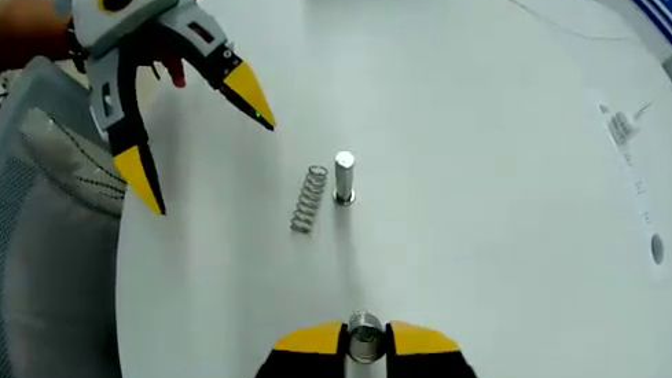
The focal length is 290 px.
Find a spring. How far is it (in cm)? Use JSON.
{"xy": [315, 180], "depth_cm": 22.3}
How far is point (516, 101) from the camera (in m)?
0.29
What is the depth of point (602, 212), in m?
0.24
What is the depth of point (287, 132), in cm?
24.5
